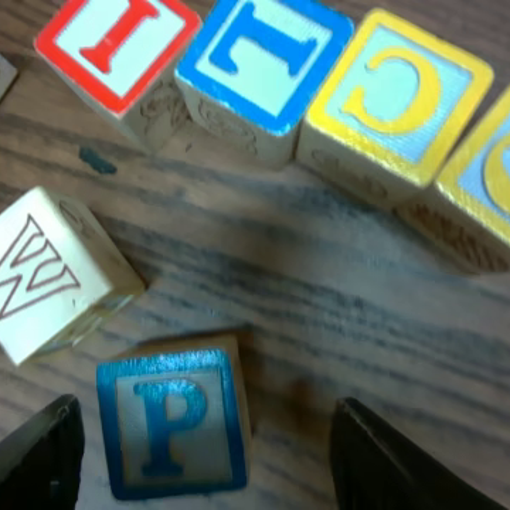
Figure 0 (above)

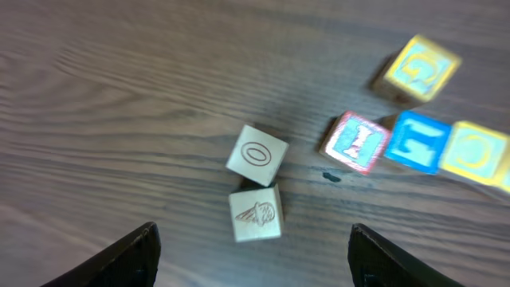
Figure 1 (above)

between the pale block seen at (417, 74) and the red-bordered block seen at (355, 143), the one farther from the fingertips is the pale block.
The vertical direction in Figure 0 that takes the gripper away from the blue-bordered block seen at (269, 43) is down.
